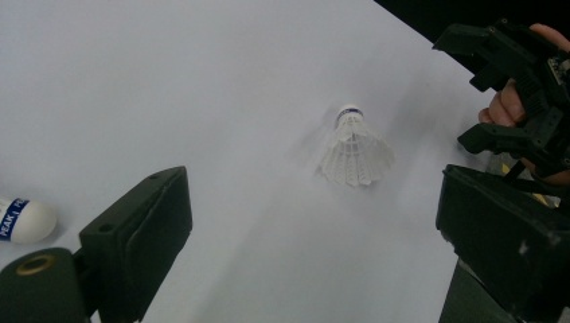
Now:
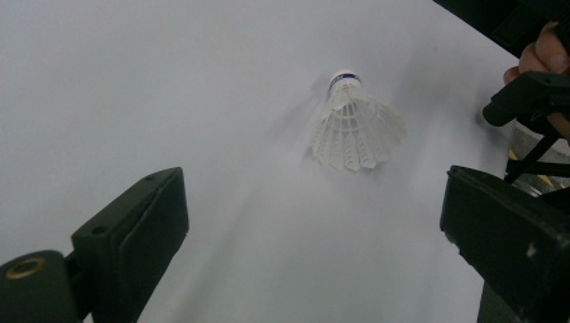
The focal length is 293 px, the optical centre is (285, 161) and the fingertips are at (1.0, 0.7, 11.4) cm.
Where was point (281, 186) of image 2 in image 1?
[296, 196]
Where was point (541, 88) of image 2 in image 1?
[489, 135]
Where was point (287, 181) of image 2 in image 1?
[300, 192]
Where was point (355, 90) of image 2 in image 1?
[357, 125]
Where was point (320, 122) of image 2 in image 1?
[329, 146]
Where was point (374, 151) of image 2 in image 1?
[370, 171]
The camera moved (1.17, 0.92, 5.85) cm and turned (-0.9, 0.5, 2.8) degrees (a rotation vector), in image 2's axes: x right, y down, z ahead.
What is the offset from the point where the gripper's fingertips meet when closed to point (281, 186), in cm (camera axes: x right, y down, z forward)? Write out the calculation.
Match in image 1: (296, 196)
Lens distortion: small
With the camera's turn undone = (296, 196) rotated by (0.9, -0.5, -2.8) degrees = (295, 191)
Disparity in x = 295 − 281 = 14 px
Pixels from centre = 295 − 285 = 10 px
Depth = (focal length × move right − pixels from centre × move ahead) ÷ disparity = (293 × 1.17 − 10 × 5.85) ÷ 14 = (342.81 − 58.5) ÷ 14 = 284.31 ÷ 14 = 20.3 cm
Right of the camera = (x − centre x) × depth ÷ focal length = (281 − 285) × 20.3 ÷ 293 = -0.3 cm
Down from the camera = (y − centre y) × depth ÷ focal length = (186 − 161) × 20.3 ÷ 293 = 1.7 cm
Offset = (right, down, depth) − fingertips = (-0.3, 1.7, 20.3) − (1.0, 0.7, 11.4) = (-1.3, 1.0, 8.9) cm
Between the fingers? no
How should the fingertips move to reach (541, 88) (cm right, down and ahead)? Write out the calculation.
Match in image 1: (489, 135)
Lens distortion: small
With the camera's turn undone = (489, 135) rotated by (0.9, -0.5, -2.8) degrees = (484, 121)
Disparity in x = 484 − 541 = -57 px
Pixels from centre = 484 − 285 = 199 px
Depth = (focal length × move right − pixels from centre × move ahead) ÷ disparity = (293 × 1.17 − 199 × 5.85) ÷ (-57) = (342.81 − 1164.15) ÷ (-57) = -821.34 ÷ (-57) = 14.4 cm
Right of the camera = (x − centre x) × depth ÷ focal length = (541 − 285) × 14.4 ÷ 293 = 12.6 cm
Down from the camera = (y − centre y) × depth ÷ focal length = (88 − 161) × 14.4 ÷ 293 = -3.6 cm
Offset = (right, down, depth) − fingertips = (12.6, -3.6, 14.4) − (1.0, 0.7, 11.4) = (11.6, -4.3, 3.0) cm
Between the fingers? no
